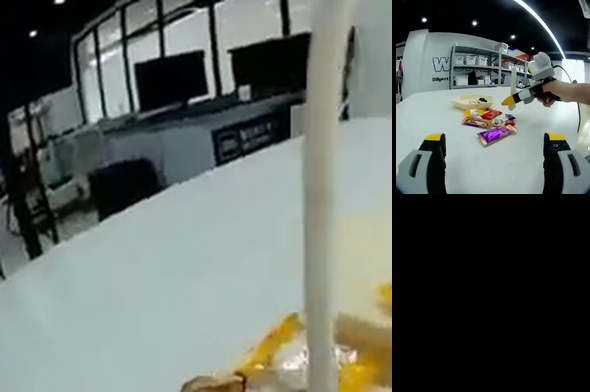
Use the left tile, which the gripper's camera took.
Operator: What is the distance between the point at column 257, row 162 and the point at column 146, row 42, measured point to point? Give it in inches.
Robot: Just about 191.0 inches.
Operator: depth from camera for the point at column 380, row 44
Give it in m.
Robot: Looks like 2.281 metres.
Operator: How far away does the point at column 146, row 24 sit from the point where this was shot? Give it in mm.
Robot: The camera is 5086 millimetres from the point at column 146, row 24.
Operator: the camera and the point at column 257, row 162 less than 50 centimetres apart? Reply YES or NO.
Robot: NO
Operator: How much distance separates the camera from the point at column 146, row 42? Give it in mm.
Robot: Somewhere near 5155 millimetres.
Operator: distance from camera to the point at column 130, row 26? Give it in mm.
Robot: Somewhere near 5355 millimetres.
